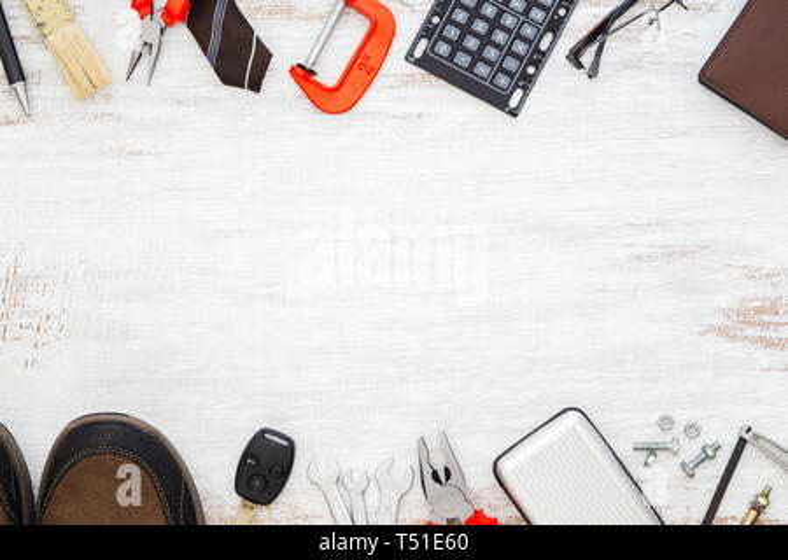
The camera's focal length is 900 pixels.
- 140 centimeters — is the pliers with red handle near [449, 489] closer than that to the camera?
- Yes
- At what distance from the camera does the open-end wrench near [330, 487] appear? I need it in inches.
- ~23.6 inches
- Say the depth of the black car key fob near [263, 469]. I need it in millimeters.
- ~596 millimeters
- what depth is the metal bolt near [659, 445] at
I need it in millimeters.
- ~597 millimeters
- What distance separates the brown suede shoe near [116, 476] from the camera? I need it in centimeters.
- ~63.5 centimeters
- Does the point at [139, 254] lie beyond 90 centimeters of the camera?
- No
